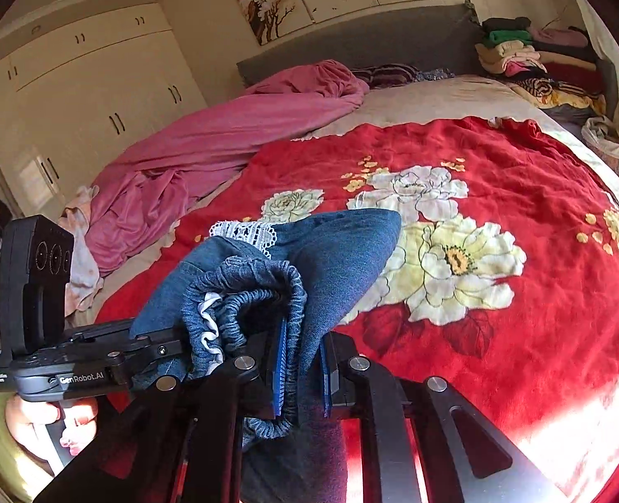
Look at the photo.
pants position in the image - x=344, y=248
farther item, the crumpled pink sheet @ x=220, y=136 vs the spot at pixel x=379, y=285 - the crumpled pink sheet @ x=220, y=136
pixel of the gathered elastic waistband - x=244, y=293
